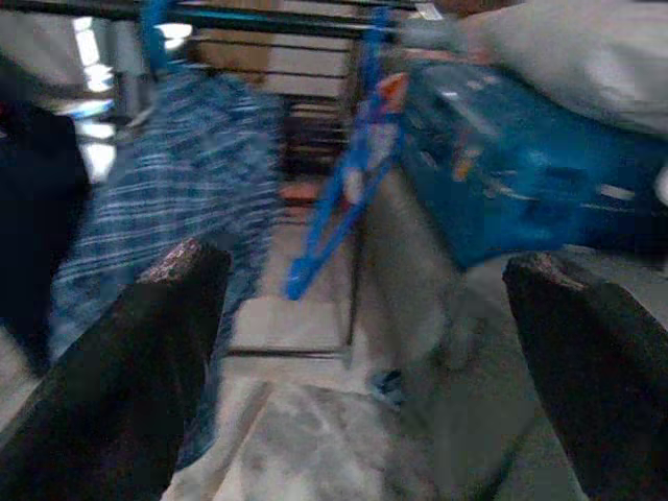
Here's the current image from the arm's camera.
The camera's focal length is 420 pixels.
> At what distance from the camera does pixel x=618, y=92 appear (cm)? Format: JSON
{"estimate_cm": 58.2}
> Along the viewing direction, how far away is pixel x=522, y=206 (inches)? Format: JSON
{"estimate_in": 23.4}
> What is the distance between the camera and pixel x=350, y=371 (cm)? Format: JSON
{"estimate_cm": 107.7}
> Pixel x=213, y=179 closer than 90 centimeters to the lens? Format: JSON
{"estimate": true}
